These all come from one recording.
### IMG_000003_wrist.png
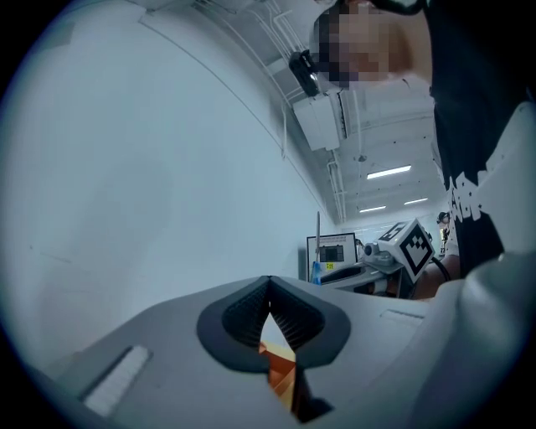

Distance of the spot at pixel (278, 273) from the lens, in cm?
About 81 cm.
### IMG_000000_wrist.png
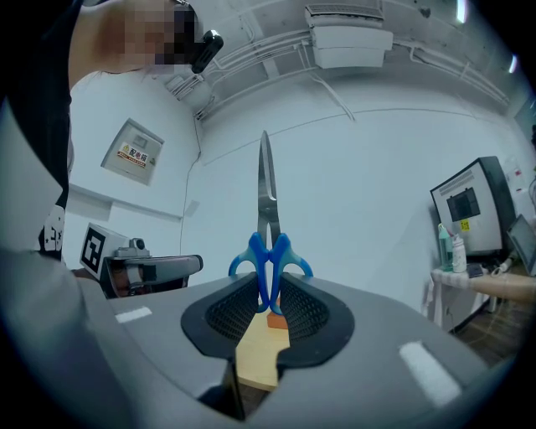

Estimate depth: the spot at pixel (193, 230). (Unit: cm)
About 121 cm.
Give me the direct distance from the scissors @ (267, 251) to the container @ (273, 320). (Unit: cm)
About 58 cm.
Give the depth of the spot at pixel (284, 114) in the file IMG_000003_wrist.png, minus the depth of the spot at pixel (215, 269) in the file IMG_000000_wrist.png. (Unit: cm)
47 cm.
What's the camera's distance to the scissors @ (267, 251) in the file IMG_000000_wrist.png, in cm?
About 10 cm.
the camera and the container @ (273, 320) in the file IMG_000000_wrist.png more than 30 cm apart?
Yes.
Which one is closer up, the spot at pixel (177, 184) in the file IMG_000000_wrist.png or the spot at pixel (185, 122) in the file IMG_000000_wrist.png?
The spot at pixel (177, 184) in the file IMG_000000_wrist.png.
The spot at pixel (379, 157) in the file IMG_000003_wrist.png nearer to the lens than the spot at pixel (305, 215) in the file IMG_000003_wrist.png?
No.
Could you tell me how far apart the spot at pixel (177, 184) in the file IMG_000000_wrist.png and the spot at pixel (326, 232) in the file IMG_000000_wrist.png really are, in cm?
About 148 cm.
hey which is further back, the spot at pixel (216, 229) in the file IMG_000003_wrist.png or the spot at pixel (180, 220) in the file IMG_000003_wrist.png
The spot at pixel (216, 229) in the file IMG_000003_wrist.png.
